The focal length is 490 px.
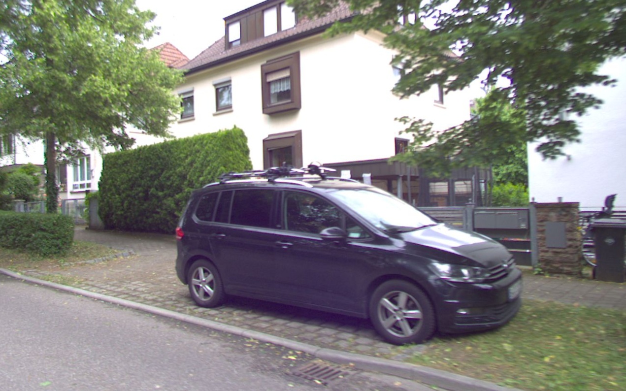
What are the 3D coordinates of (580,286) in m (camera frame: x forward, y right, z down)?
(7.23, 3.74, 1.24)

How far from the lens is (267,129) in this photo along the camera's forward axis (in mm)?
18748

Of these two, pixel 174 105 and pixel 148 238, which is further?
pixel 148 238

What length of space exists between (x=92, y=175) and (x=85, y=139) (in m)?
6.81

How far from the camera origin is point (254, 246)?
18.8ft

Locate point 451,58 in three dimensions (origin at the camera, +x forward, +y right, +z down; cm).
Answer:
(450, 124, -119)

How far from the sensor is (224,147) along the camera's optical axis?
12846mm

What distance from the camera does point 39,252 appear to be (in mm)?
10090

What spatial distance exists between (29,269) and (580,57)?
984 centimetres

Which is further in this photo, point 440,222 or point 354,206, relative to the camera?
point 440,222

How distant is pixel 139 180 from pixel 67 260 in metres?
5.31

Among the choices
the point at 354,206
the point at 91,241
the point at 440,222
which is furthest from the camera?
the point at 91,241

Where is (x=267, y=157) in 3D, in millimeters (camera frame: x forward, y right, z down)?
(18414, -1755, -1408)

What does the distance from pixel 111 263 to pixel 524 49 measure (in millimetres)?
8811

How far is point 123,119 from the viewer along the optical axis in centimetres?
1224

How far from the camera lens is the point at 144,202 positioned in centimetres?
1503

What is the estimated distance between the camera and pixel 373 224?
516cm

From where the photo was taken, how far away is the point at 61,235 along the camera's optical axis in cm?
1030

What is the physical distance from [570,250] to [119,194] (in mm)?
13275

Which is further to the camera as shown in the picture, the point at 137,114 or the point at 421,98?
the point at 421,98

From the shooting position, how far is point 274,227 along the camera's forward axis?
5753mm

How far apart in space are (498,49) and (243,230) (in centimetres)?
330

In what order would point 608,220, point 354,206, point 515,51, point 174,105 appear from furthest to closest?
point 174,105, point 608,220, point 354,206, point 515,51
